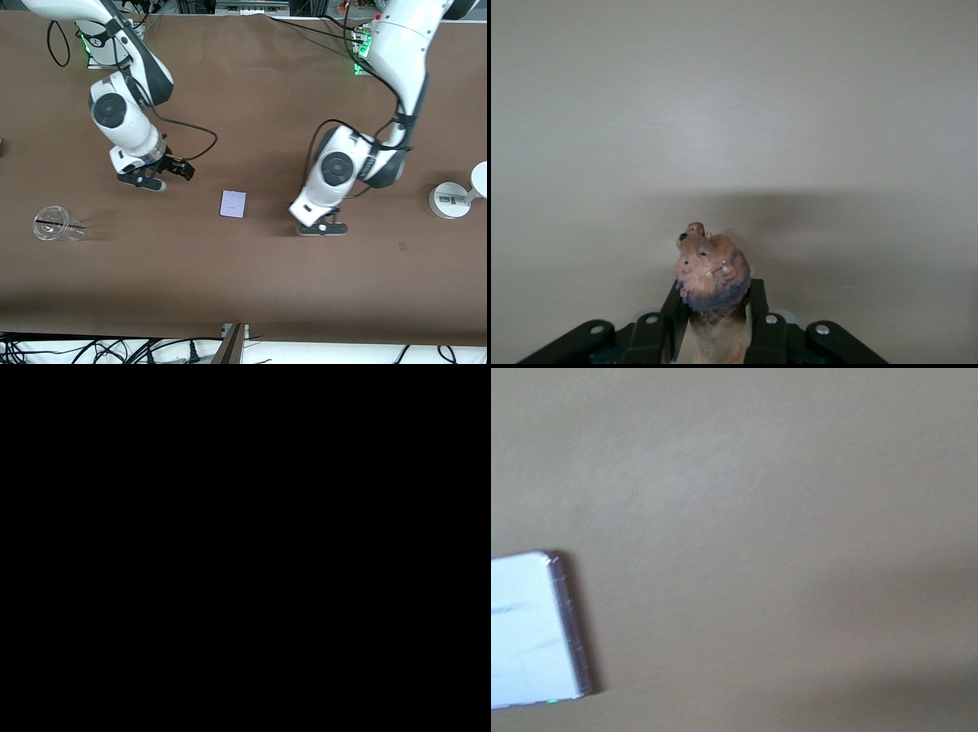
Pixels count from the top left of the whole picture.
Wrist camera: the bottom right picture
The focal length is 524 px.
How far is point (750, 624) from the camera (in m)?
0.288
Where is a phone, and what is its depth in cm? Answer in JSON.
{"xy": [511, 630], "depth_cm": 29.3}
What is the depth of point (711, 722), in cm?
30.1
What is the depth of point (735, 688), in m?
0.295
